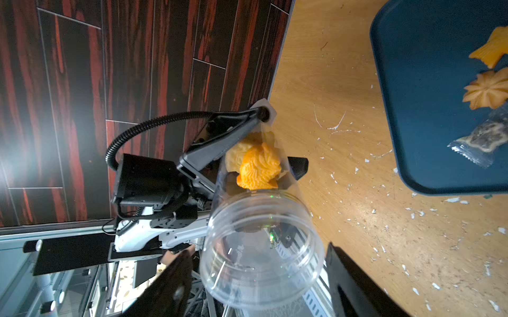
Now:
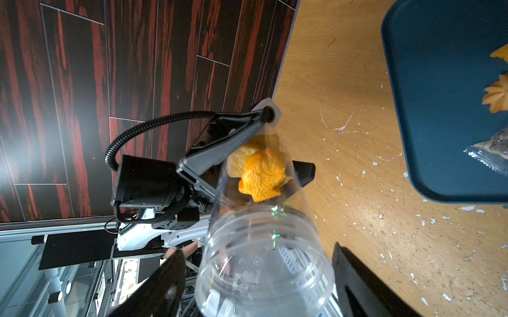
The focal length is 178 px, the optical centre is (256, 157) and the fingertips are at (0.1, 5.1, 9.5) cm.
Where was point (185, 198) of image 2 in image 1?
[184, 195]
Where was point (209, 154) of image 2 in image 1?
[209, 150]
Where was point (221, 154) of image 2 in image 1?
[220, 149]
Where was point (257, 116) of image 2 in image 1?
[253, 113]
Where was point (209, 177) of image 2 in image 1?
[209, 172]
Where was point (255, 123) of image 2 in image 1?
[251, 119]
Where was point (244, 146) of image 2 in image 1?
[241, 142]
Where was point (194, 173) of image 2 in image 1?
[194, 169]
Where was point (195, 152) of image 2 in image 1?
[195, 148]
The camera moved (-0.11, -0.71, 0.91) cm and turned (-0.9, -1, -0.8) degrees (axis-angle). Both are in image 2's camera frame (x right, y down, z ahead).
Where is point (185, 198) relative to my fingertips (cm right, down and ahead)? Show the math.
Same point in image 1: (184, 195)
Lens distortion: small
Without the rotation = (184, 195) rotated by (0.9, 1, 0.8) degrees = (187, 191)
Disparity in y = 191 - 198 = -7 px, too small to triangulate
Depth ≈ 22.5 cm
Right of the camera ≈ -9.0 cm
Down from the camera ≈ 4.9 cm
Offset = (right, down, depth) - fingertips = (-9.0, 4.9, 22.5) - (0.1, 5.1, 9.5) = (-9.1, -0.2, 13.0) cm
Would the fingertips close on that exact spot? no
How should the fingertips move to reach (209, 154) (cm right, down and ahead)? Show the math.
Same point in image 1: (209, 150)
Lens distortion: small
Without the rotation = (209, 150) rotated by (0.9, 1, 0.8) degrees = (212, 147)
Disparity in y = 147 - 154 = -7 px, too small to triangulate
Depth ≈ 14.9 cm
Right of the camera = (x - centre x) * depth / focal length = (209 - 256) * 14.9 / 178 = -3.9 cm
Down from the camera = (y - centre y) * depth / focal length = (154 - 157) * 14.9 / 178 = -0.3 cm
Offset = (right, down, depth) - fingertips = (-3.9, -0.3, 14.9) - (0.1, 5.1, 9.5) = (-4.0, -5.4, 5.4) cm
Would the fingertips close on that exact spot? no
